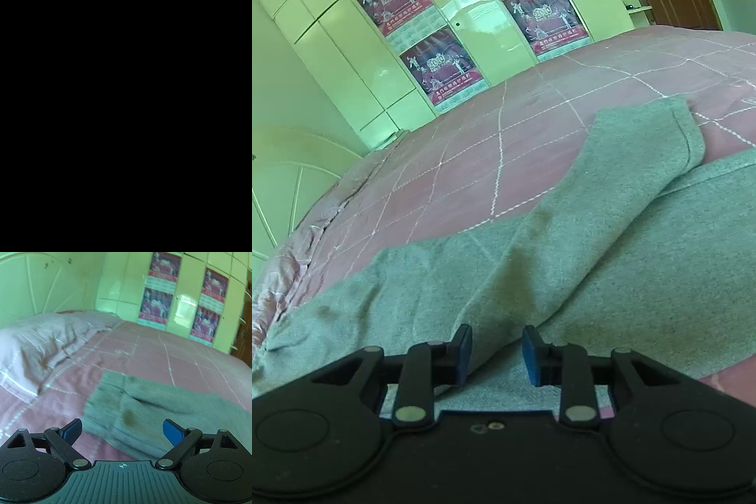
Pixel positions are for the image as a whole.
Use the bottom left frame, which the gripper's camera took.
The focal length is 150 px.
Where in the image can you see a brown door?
[249, 326]

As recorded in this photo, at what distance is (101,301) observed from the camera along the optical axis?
1756 mm

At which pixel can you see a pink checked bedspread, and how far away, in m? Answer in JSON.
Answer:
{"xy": [162, 356], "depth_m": 0.593}

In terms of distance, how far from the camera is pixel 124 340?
26.64 inches

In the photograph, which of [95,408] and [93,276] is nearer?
[95,408]

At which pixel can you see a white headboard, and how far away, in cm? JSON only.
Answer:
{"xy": [16, 291], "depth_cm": 45.9}

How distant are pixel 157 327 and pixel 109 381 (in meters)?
1.81

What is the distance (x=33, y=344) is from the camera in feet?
1.06

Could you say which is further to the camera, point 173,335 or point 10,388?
point 173,335

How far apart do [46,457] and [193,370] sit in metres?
0.59

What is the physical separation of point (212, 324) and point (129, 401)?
212.0cm

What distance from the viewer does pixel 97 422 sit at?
182mm

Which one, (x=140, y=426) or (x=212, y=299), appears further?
(x=212, y=299)

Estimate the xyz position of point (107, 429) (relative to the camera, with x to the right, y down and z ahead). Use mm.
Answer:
(-24, 66, 178)

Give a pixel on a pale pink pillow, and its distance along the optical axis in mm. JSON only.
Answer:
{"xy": [26, 348], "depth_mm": 276}

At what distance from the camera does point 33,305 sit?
2.062 ft

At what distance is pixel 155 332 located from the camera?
1.16 m

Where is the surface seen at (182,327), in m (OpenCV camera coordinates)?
(0.773, -0.709, 1.819)

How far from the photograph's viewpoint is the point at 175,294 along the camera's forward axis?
1614 millimetres

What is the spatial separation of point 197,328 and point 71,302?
1.63 meters

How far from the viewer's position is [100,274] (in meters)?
1.51
